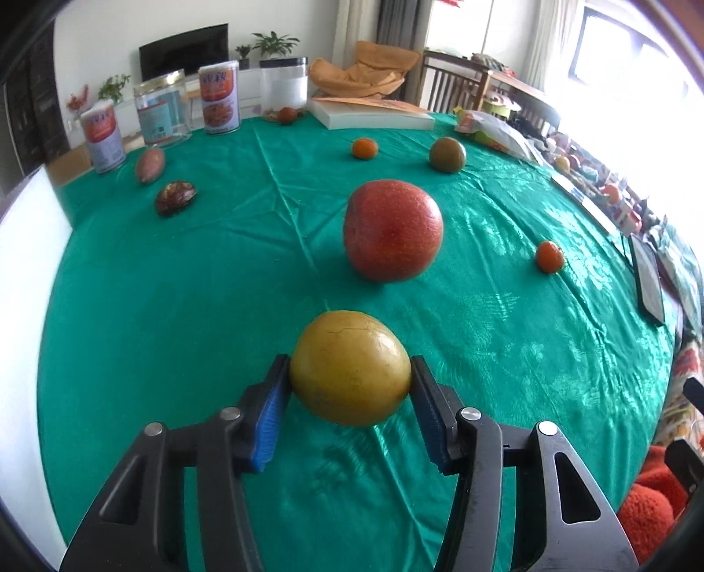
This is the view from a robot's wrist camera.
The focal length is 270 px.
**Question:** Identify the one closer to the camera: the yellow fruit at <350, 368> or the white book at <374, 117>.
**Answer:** The yellow fruit

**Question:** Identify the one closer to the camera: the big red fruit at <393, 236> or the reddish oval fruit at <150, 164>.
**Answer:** The big red fruit

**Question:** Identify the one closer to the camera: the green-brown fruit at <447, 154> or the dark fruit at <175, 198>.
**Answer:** The dark fruit

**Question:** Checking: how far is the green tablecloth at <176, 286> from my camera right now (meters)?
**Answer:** About 0.170 meters

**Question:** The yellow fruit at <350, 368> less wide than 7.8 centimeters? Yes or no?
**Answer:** Yes

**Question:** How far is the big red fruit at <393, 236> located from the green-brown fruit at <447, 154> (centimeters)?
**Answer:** About 22.3 centimeters

